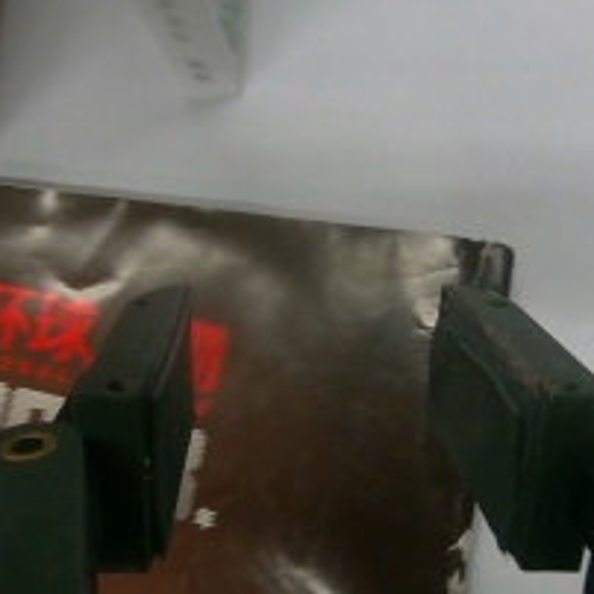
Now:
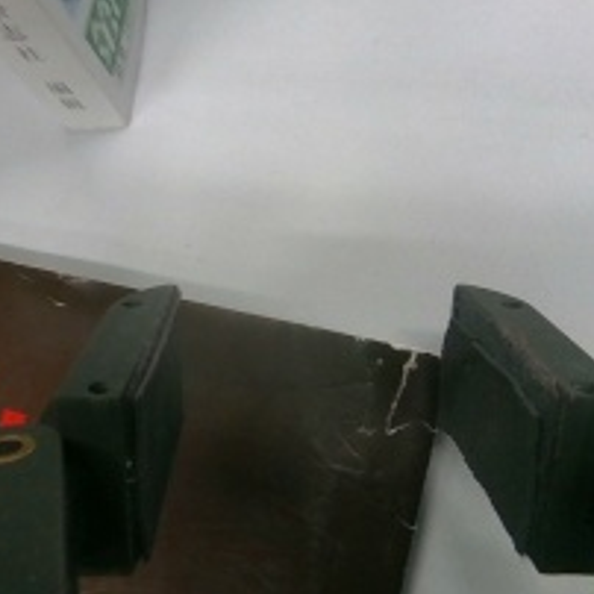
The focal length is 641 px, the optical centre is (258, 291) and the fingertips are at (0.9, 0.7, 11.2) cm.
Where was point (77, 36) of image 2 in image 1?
[216, 22]
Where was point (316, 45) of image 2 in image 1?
[388, 28]
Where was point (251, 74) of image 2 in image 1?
[338, 51]
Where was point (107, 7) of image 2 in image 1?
out of view
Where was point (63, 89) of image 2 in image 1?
[199, 65]
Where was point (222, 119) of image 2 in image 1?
[317, 85]
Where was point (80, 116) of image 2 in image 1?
[206, 87]
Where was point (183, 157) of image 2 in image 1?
[288, 116]
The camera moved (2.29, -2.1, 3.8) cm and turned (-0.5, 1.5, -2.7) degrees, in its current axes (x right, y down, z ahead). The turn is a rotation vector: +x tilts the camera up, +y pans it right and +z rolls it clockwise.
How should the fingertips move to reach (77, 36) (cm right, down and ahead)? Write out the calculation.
Same point in image 1: (216, 22)
Lens distortion: small
Without the rotation = (216, 22) rotated by (0.5, -1.5, 2.7) degrees = (212, 13)
Parallax in x = 212 - 77 = 135 px
Pixels from centre = 212 - 258 = -46 px
Depth = (focal length × move right - pixels from centre × move ahead) / parallax = (641 × 2.29 - (-46) × 3.8) / 135 = (1467.89 - (-174.8)) / 135 = 1642.69 / 135 = 12.2 cm
Right of the camera = (x - centre x) × depth / focal length = (77 - 258) × 12.2 / 641 = -3.4 cm
Down from the camera = (y - centre y) × depth / focal length = (36 - 291) × 12.2 / 641 = -4.9 cm
Offset = (right, down, depth) - fingertips = (-3.4, -4.9, 12.2) - (0.9, 0.7, 11.2) = (-4.3, -5.6, 1.0) cm
Between the fingers? no
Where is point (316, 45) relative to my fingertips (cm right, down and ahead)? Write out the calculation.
Same point in image 1: (388, 28)
Lens distortion: small
Without the rotation = (388, 28) rotated by (0.5, -1.5, 2.7) degrees = (383, 29)
Parallax in x = 383 - 316 = 67 px
Pixels from centre = 383 - 258 = 125 px
Depth = (focal length × move right - pixels from centre × move ahead) / parallax = (641 × 2.29 - 125 × 3.8) / 67 = (1467.89 - 475) / 67 = 992.89 / 67 = 14.8 cm
Right of the camera = (x - centre x) × depth / focal length = (316 - 258) × 14.8 / 641 = 1.3 cm
Down from the camera = (y - centre y) × depth / focal length = (45 - 291) × 14.8 / 641 = -5.7 cm
Offset = (right, down, depth) - fingertips = (1.3, -5.7, 14.8) - (0.9, 0.7, 11.2) = (0.4, -6.4, 3.6) cm
Between the fingers? no
